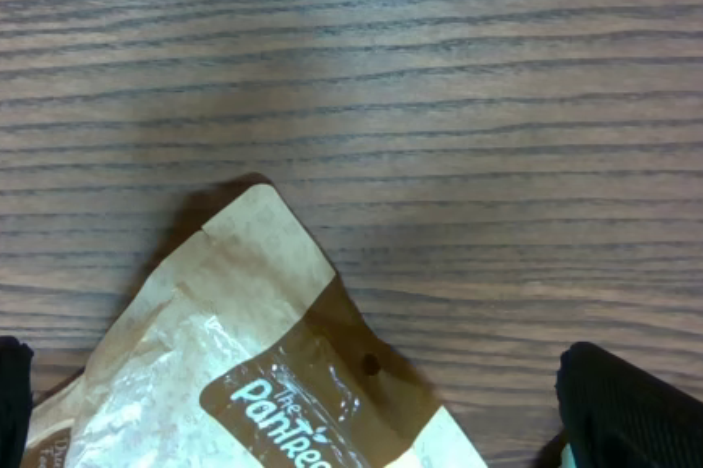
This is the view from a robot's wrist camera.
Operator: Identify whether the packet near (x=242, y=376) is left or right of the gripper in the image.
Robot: In this image, the packet near (x=242, y=376) sits on the gripper's left.
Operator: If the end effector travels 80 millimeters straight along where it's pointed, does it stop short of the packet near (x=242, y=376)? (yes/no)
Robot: no
